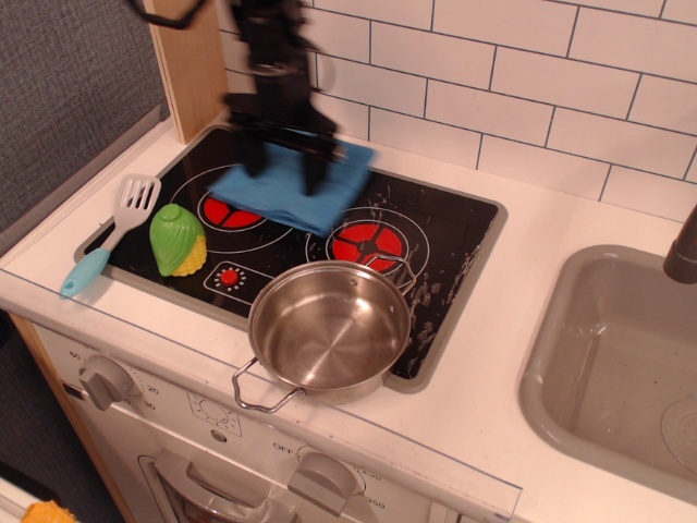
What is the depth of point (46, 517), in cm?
25.3
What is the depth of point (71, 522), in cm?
25.2
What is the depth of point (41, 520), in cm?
25.2
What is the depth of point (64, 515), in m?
0.254
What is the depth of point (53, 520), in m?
0.252
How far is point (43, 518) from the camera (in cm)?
25.3
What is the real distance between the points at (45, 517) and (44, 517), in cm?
0.0
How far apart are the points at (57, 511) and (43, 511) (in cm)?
0.5
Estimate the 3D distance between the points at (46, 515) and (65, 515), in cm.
0.7
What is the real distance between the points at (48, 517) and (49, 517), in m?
0.000
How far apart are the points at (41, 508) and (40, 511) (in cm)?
0.1
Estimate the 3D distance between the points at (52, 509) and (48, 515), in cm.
0.3
